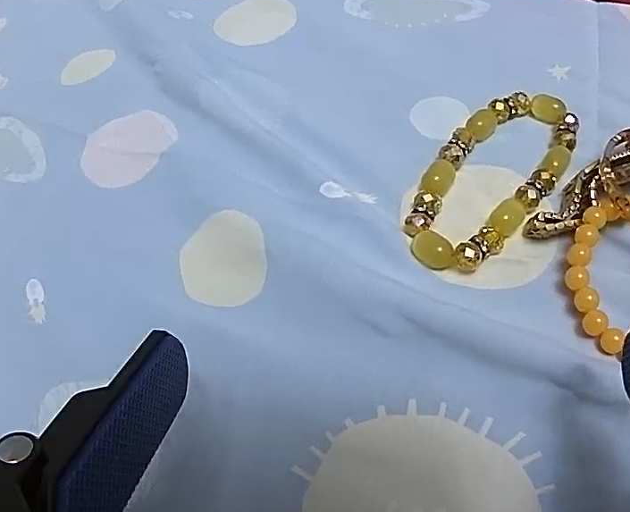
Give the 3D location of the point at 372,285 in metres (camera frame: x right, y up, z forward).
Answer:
(0.018, -0.009, 0.171)

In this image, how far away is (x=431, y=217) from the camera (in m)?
0.180

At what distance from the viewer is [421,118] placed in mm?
208

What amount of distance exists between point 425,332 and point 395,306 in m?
0.013

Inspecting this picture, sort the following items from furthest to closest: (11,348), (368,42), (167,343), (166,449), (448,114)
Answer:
1. (368,42)
2. (448,114)
3. (11,348)
4. (166,449)
5. (167,343)

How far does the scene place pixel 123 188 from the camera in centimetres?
21.5

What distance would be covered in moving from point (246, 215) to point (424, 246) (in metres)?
0.064

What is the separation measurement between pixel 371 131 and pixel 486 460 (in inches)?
5.10

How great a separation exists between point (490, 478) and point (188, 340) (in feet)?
0.323

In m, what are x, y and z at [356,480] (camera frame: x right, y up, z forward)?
(0.009, -0.060, 0.138)

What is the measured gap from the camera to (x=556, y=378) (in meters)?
0.141

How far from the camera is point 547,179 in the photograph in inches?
6.95

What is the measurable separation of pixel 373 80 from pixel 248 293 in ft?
0.359

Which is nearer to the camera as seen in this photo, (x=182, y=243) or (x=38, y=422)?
(x=38, y=422)

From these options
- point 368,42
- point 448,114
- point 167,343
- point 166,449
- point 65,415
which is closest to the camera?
point 65,415

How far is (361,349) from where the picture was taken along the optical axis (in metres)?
0.160

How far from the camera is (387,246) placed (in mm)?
178

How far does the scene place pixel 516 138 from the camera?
0.194 meters

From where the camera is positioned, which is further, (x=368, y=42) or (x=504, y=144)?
(x=368, y=42)

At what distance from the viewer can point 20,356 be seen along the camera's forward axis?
17.7 cm

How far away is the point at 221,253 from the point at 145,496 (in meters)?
0.085

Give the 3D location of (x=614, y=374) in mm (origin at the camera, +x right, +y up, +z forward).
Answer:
(82, -36, 137)

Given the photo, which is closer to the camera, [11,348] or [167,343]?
[167,343]
